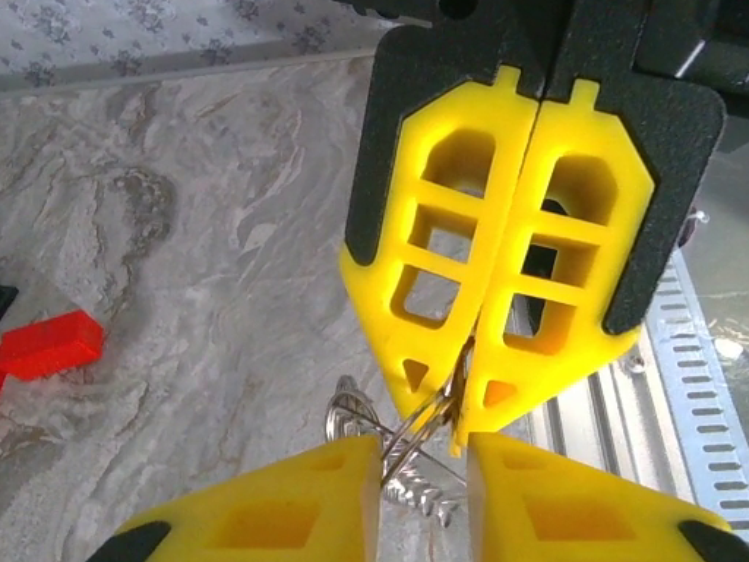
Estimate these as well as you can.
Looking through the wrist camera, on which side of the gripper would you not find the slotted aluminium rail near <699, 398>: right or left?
left
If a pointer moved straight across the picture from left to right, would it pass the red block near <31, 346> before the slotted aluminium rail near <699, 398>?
yes
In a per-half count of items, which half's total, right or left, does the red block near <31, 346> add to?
left
